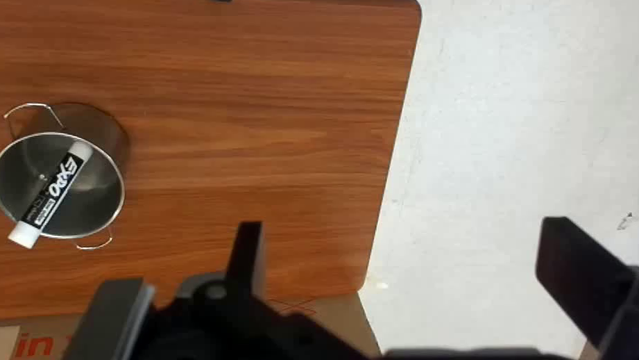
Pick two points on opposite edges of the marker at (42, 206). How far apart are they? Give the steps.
True span ≈ 8.9 cm
Opposite edges: (18, 244), (84, 142)
Apparent span = sqrt((84 - 18)^2 + (244 - 142)^2) = 121 px
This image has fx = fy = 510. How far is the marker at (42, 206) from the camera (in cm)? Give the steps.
Depth = focal length * true span / apparent span = 510 * 8.9 / 121 = 37.5 cm
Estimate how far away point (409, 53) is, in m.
0.452
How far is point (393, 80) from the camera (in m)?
0.462
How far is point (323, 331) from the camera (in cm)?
9.4
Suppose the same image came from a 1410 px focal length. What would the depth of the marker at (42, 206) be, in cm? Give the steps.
Depth = focal length * true span / apparent span = 1410 * 8.9 / 121 = 103.7 cm
